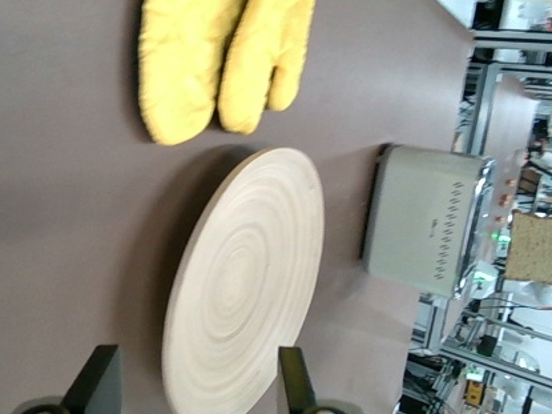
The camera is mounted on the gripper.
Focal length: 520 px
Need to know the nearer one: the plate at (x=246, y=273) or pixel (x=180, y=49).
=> Pixel (x=180, y=49), I think.
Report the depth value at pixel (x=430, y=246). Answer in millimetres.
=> 906 millimetres, roughly.
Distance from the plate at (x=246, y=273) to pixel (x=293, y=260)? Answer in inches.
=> approx 3.3 inches
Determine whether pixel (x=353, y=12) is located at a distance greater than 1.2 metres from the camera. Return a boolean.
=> false
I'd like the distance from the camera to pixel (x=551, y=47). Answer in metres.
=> Somewhere near 1.341 metres.
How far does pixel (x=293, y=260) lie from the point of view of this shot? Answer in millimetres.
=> Close to 634 millimetres.
